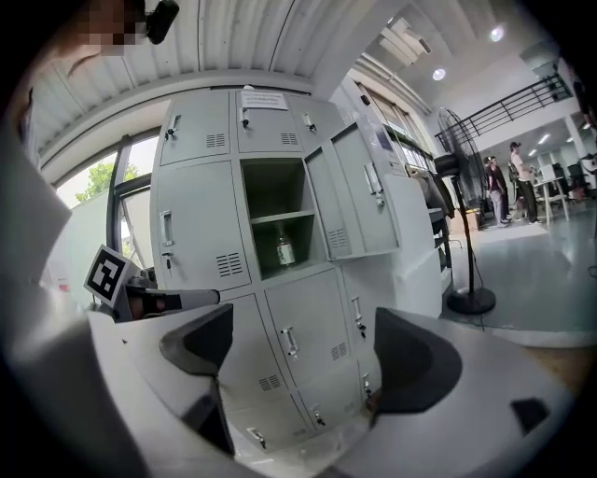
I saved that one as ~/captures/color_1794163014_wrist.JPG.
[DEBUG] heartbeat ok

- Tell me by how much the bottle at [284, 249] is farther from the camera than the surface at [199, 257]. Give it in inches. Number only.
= 8.0
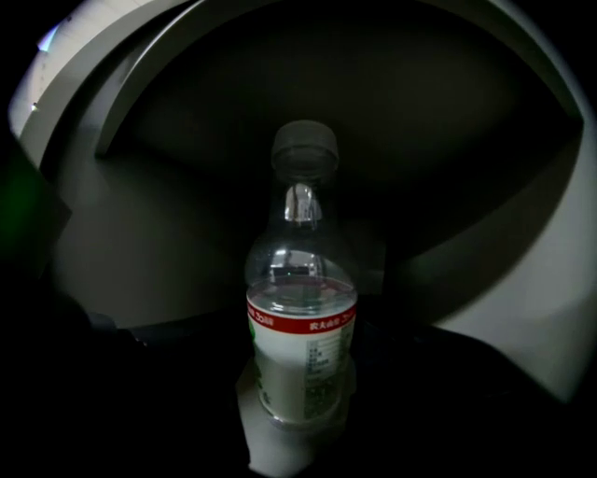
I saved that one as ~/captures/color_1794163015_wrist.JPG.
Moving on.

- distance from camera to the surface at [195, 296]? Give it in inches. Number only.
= 5.2
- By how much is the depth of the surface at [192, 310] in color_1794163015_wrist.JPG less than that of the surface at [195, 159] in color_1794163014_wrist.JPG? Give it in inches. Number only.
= 9.9
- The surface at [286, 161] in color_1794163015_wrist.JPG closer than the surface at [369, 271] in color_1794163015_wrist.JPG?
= Yes
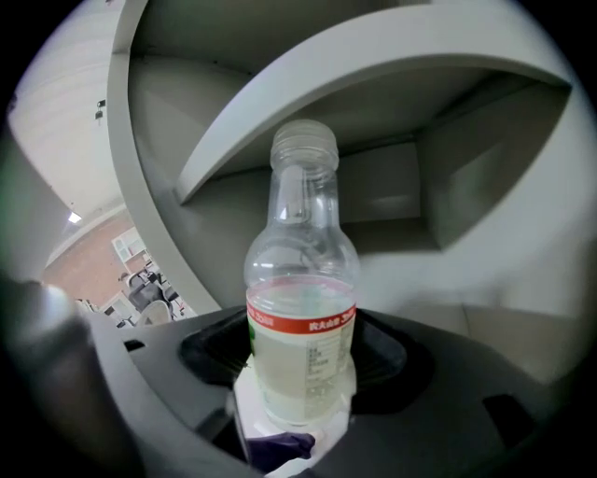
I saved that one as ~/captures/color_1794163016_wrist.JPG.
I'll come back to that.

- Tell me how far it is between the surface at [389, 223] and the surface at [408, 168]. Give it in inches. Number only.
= 5.8
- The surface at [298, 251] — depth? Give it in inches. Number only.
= 2.4
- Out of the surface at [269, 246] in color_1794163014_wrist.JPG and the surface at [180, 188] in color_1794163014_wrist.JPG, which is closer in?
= surface at [180, 188] in color_1794163014_wrist.JPG
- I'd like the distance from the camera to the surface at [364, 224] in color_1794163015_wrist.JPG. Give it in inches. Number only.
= 12.5
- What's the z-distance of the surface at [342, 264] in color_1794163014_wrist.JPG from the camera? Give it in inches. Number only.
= 20.5
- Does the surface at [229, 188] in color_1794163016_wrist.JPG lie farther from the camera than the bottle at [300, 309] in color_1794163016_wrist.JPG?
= Yes
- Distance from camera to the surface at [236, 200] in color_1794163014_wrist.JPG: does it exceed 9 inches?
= Yes
